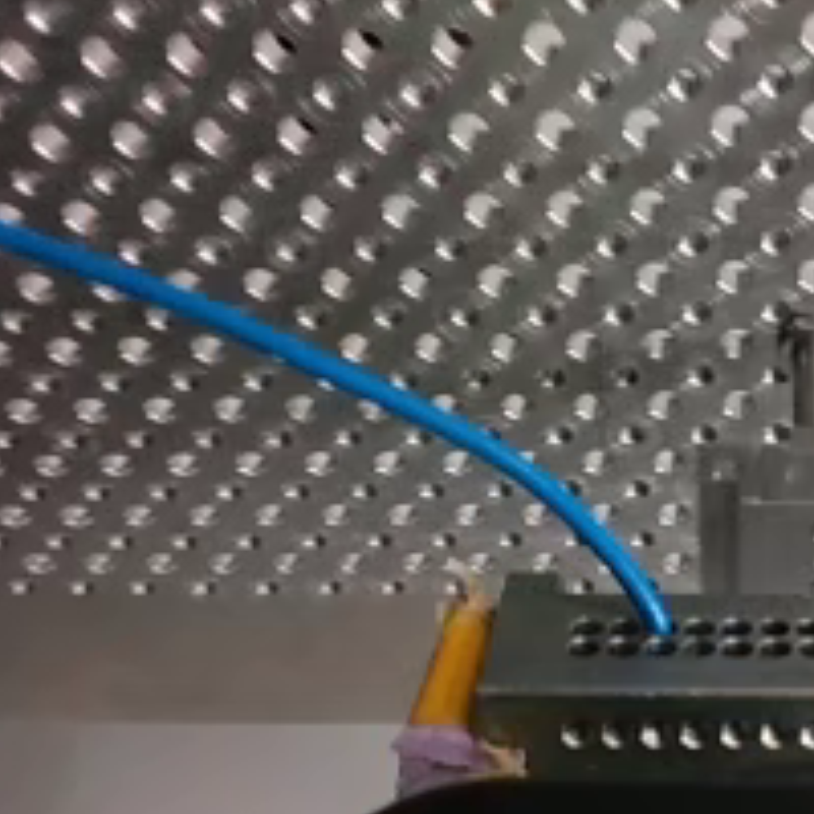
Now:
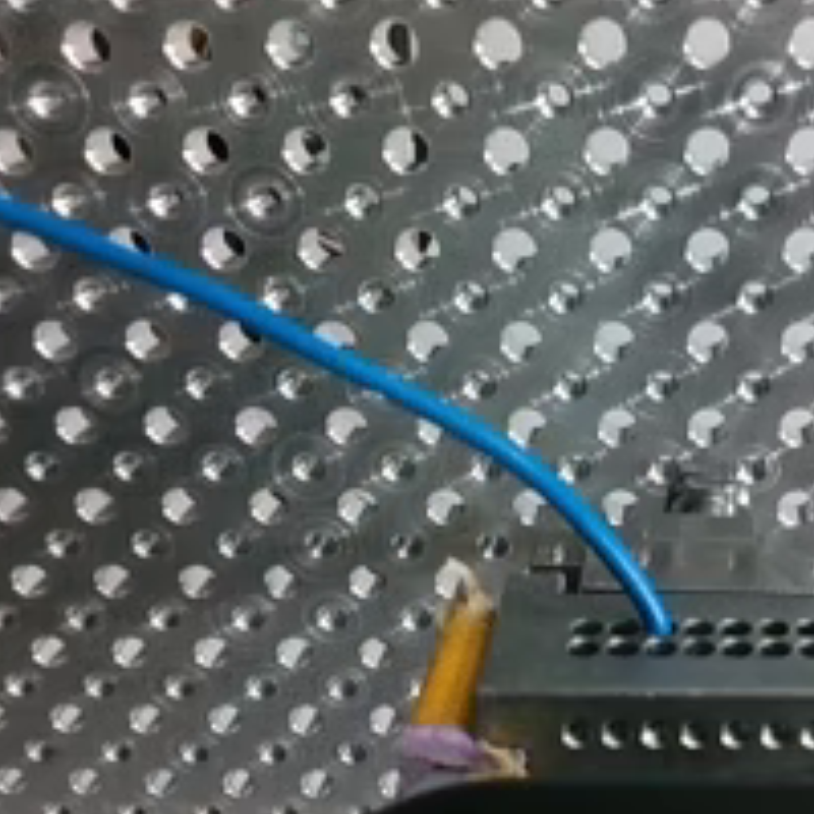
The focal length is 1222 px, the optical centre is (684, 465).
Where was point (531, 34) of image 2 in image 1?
out of view
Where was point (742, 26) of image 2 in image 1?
out of view
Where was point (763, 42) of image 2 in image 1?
out of view
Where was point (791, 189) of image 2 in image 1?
out of view
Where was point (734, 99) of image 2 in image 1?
out of view
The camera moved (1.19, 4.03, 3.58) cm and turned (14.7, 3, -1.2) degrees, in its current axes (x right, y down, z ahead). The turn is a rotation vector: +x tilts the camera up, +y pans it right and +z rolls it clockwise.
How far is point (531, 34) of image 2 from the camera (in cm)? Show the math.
In image 1: out of view, so can't triangulate
Depth ≈ 22.8 cm
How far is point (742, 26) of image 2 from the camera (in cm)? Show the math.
In image 1: out of view, so can't triangulate
Depth ≈ 22.8 cm
